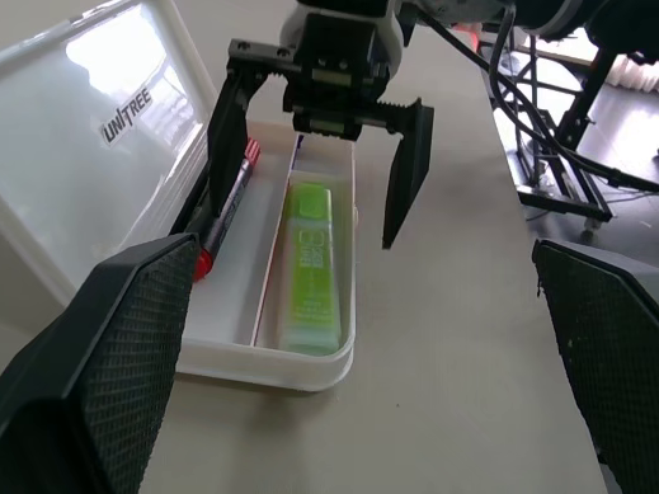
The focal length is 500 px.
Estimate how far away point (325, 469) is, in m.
0.158
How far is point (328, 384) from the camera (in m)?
0.179
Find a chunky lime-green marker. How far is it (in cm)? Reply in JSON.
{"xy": [310, 296], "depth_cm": 21.1}
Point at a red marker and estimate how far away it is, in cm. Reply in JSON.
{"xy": [211, 239], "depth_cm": 23.4}
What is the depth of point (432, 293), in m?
0.231
